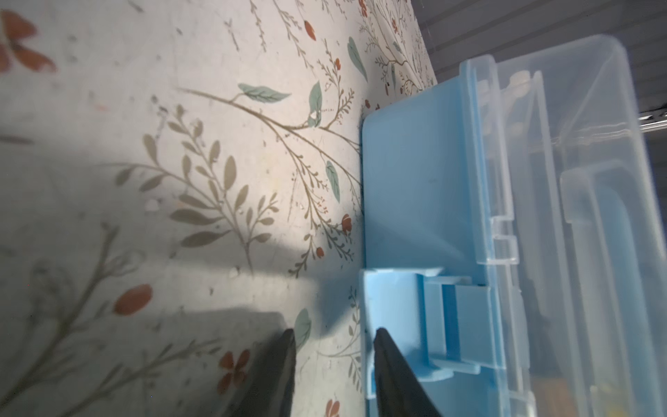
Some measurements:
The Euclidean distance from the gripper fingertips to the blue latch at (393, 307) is 1.3 in.
